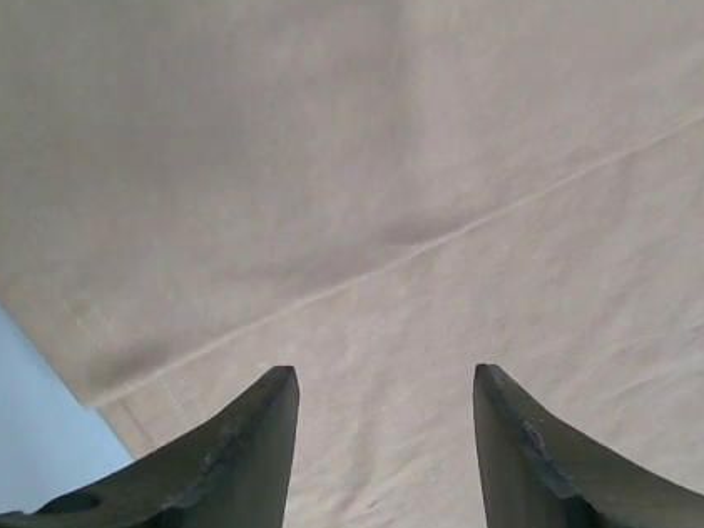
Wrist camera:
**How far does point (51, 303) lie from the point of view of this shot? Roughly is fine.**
19 centimetres

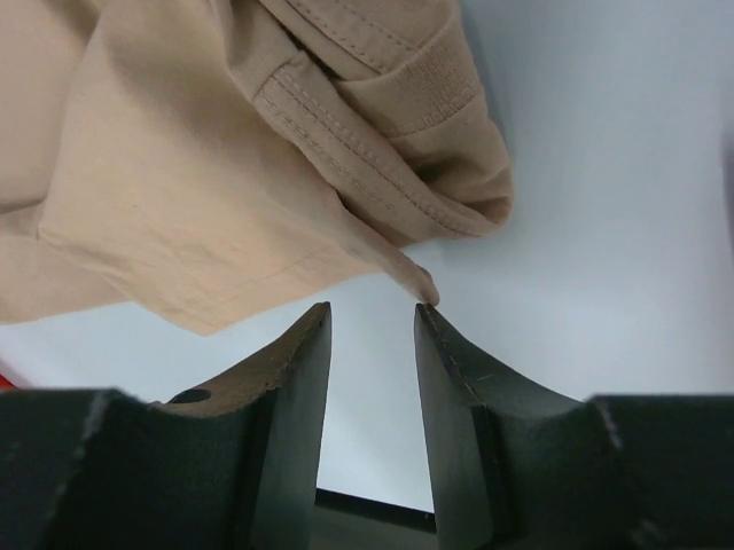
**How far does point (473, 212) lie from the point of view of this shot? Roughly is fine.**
12 centimetres

